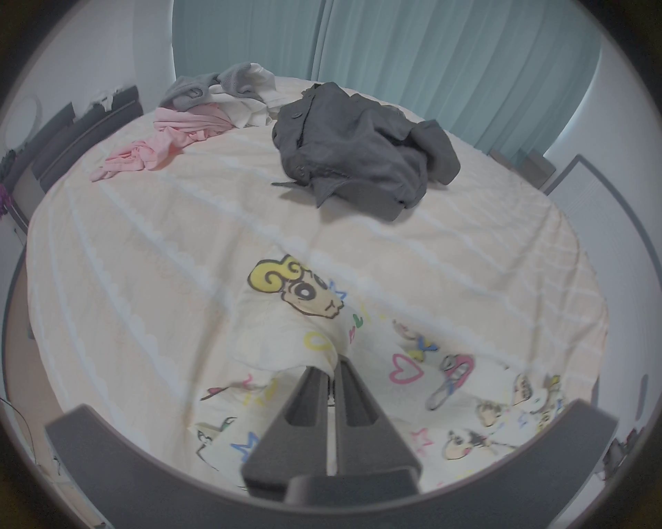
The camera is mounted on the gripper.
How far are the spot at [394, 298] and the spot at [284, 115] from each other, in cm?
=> Roughly 24 cm in a straight line.
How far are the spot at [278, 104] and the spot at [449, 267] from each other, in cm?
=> Roughly 46 cm in a straight line.
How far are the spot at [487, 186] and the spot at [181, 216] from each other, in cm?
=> Roughly 71 cm in a straight line.
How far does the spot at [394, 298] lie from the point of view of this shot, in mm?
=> That's 163 mm.
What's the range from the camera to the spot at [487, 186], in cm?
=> Maybe 40 cm.
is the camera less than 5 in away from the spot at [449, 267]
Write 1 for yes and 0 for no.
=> 0
